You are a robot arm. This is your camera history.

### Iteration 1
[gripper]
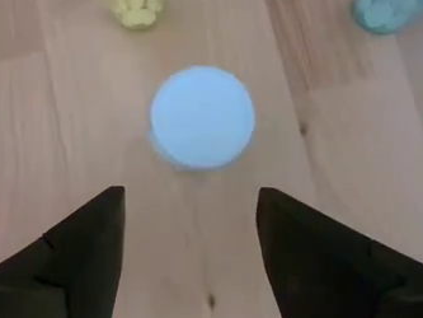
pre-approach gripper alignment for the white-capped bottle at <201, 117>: Right 2mm; up 26mm

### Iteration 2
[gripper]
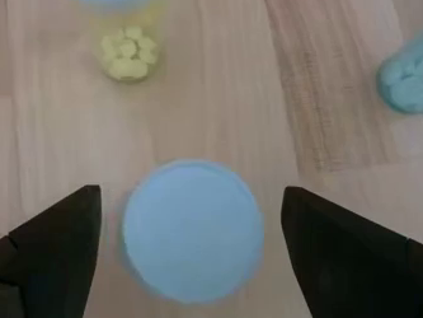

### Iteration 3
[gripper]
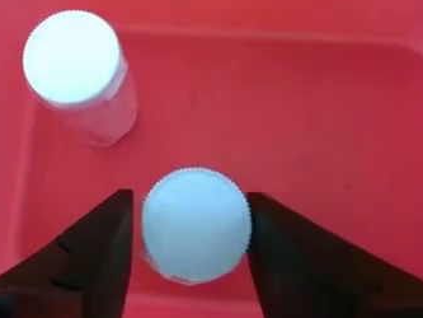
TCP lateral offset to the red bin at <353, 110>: Right 70mm
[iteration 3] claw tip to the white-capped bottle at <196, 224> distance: 18mm
